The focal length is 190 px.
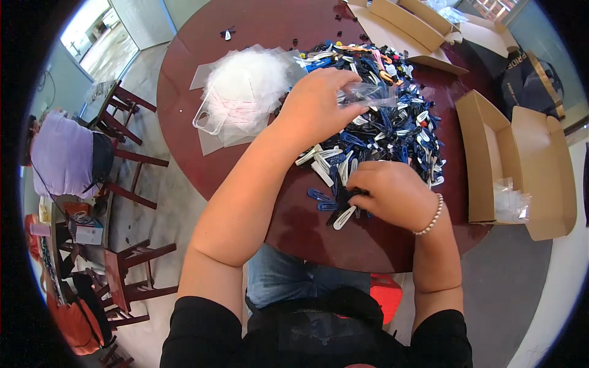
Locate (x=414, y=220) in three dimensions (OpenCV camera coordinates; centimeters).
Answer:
(12.3, 4.2, 19.6)

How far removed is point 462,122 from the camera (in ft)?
1.11

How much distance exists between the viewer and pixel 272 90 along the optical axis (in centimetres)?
30.2

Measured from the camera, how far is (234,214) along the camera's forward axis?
0.21 meters

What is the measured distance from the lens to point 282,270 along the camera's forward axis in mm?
477

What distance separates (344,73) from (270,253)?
18.28 inches

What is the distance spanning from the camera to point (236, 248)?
8.95 inches

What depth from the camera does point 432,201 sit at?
0.631 ft

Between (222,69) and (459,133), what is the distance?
1.895 feet

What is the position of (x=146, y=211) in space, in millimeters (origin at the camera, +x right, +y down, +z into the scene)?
(-1185, 194, 970)

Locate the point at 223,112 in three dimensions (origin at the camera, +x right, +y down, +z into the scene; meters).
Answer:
(-0.157, -0.130, 0.295)

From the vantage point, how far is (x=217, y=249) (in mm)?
215

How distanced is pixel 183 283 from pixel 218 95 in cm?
31.9

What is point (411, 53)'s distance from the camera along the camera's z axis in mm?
440

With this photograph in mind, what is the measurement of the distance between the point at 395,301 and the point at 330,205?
3.065ft

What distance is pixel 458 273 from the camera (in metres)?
0.21
